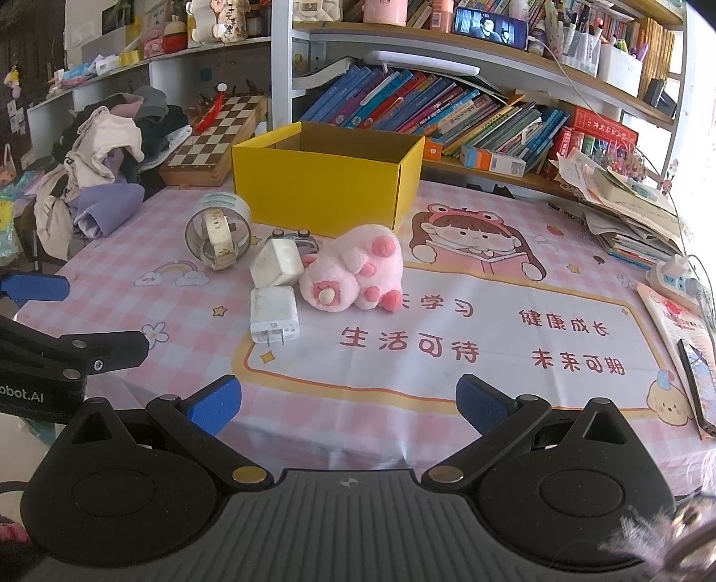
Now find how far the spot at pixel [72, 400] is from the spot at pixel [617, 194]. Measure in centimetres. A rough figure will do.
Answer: 72 cm
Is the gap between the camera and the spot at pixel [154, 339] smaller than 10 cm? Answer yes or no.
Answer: No
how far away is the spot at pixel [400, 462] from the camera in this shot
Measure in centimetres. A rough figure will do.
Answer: 22 cm
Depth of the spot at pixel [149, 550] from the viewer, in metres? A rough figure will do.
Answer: 0.03 m
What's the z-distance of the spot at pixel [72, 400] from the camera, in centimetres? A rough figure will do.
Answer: 8 cm
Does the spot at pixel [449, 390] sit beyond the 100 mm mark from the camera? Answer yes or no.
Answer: Yes
